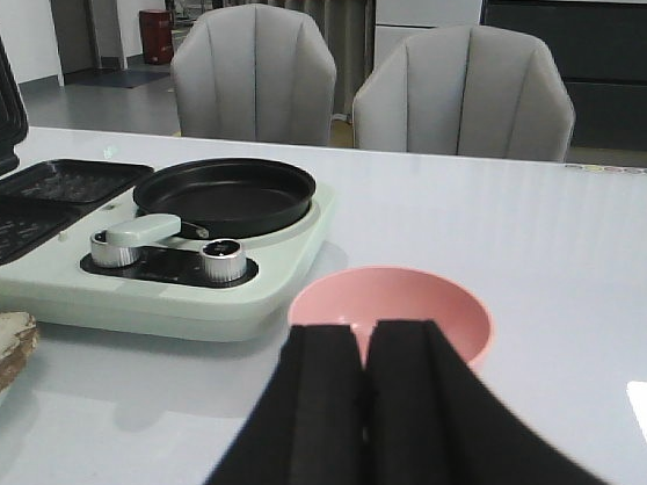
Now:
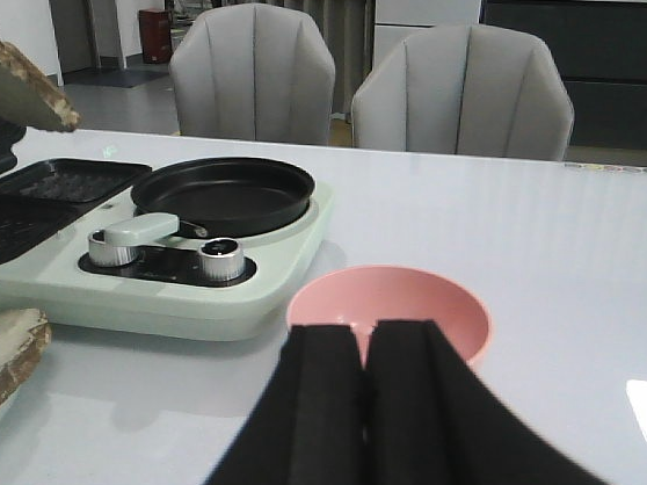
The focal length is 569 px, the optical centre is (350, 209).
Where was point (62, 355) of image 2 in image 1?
[62, 356]
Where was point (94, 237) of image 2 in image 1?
[96, 238]
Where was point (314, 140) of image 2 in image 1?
[315, 141]
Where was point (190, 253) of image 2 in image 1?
[192, 254]
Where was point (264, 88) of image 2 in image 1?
[265, 89]
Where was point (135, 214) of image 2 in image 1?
[136, 214]
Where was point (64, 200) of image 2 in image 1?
[66, 200]
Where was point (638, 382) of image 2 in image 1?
[639, 383]
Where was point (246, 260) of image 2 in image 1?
[248, 261]
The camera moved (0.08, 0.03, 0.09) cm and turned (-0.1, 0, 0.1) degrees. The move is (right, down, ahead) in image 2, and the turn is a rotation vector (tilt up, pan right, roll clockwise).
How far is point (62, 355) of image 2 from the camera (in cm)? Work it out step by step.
Match in image 1: (62, 356)
Lens distortion: small
With the camera's turn undone = (62, 356) rotated by (0.1, 0, -0.1) degrees = (62, 355)
Shift in x = 62 - 62 = 0 px, too small to triangulate
Depth: about 41.6 cm
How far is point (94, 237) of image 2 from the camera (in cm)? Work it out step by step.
Match in image 1: (96, 238)
Lens distortion: small
With the camera's turn undone = (96, 238) rotated by (0.1, 0, -0.1) degrees = (96, 237)
Shift in x = 96 - 94 = 2 px, too small to triangulate
Depth: about 42.0 cm
